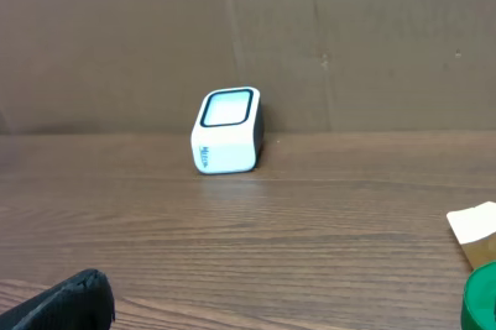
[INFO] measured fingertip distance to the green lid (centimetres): 14.5
